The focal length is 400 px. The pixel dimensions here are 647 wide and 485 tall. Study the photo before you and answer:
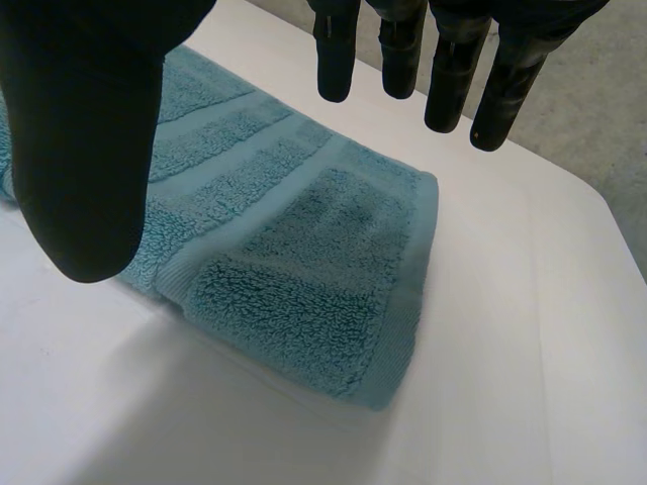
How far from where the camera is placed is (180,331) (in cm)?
15.7

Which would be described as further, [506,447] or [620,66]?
[620,66]

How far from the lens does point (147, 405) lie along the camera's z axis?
0.133 m

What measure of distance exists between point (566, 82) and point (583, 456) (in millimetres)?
494

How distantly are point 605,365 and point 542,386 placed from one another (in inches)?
2.86

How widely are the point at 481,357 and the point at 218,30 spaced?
45.9 cm

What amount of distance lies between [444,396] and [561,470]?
60 millimetres

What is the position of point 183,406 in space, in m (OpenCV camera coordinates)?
(-0.047, 0.058, 0.137)

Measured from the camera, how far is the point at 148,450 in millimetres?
123

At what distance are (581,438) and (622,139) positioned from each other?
1.596 feet

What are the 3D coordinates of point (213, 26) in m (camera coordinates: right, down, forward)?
(-0.128, -0.257, 0.478)

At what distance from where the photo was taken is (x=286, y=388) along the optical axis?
6.15 inches

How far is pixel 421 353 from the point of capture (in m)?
0.196

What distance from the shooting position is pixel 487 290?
25.8 centimetres

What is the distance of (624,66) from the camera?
48.8 centimetres

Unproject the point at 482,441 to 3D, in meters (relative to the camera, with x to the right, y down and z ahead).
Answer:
(0.070, 0.087, 0.171)

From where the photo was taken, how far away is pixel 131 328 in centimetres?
15.0

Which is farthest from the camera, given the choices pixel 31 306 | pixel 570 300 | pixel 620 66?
pixel 620 66

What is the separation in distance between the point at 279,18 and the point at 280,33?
7.4cm

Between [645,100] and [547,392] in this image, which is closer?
[547,392]

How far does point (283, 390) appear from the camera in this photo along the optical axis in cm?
15.5

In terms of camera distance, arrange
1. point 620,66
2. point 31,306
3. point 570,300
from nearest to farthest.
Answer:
point 31,306 < point 570,300 < point 620,66

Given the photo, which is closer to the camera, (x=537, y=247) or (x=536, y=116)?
(x=537, y=247)
